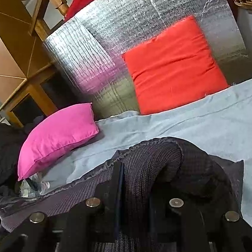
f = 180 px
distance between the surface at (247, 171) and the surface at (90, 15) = 93.0 centimeters
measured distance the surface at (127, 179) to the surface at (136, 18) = 86.8 centimeters
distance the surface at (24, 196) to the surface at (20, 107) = 56.9 centimeters
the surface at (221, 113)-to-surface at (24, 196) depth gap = 22.1 centimeters
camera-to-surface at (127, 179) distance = 10.3 centimeters
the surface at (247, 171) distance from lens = 30.8 centimeters
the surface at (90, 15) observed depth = 80.4 centimeters
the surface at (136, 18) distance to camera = 77.8 centimeters
